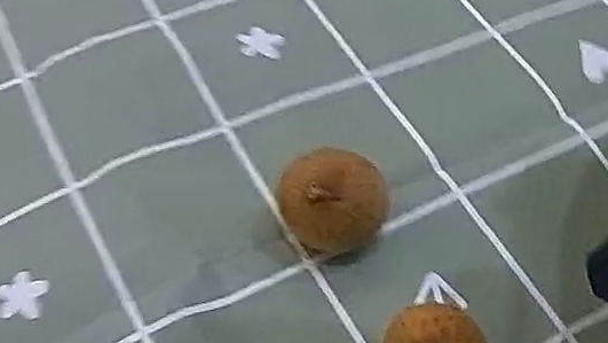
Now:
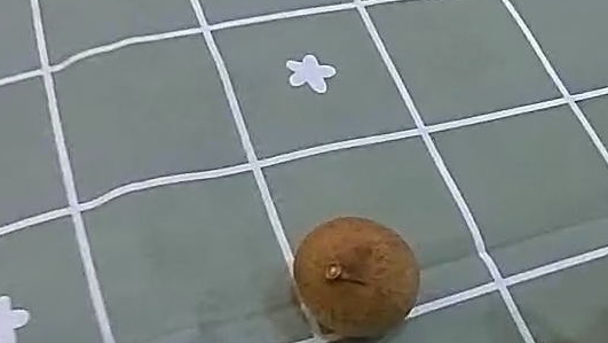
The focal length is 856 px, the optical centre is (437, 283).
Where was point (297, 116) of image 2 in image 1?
[255, 80]
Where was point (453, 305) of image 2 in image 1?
[421, 218]
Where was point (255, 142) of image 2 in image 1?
[223, 107]
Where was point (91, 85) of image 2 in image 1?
[67, 83]
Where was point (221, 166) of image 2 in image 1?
[196, 132]
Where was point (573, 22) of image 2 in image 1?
out of view
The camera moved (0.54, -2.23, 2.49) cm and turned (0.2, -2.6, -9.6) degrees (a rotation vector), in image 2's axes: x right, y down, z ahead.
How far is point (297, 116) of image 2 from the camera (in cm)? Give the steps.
Match in image 1: (255, 80)
Lens distortion: too large to triangulate
Depth by eye ≈ 22.5 cm
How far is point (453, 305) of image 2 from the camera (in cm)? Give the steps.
Match in image 1: (421, 218)
Lens distortion: small
With the camera's turn undone = (421, 218) rotated by (-0.2, 2.6, 9.6) degrees = (470, 222)
Parallax in y = 222 − 305 = -83 px
Pixels from centre = 222 − 283 = -61 px
Depth = (focal length × move down − pixels from centre × move ahead) / parallax = (856 × (-2.23) − (-61) × 2.49) / (-83) = (-1908.88 − (-151.89)) / (-83) = -1756.99 / (-83) = 21.2 cm
